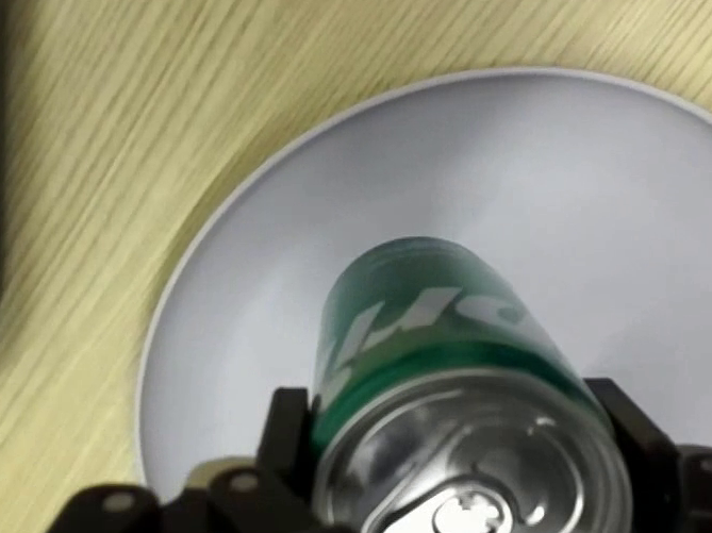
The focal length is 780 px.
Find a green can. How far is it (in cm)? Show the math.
Pixel: (457, 394)
Opposite edges: (313, 415), (607, 415)
Span in pixels = 607 - 313 = 294 px
True span ≈ 5.2 cm
Depth = focal length × true span / span in pixels = 780 × 5.2 / 294 = 13.8 cm
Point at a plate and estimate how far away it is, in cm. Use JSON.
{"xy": [686, 202], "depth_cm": 27.3}
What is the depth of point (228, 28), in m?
0.25
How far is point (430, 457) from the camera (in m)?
0.14
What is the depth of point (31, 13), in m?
0.25
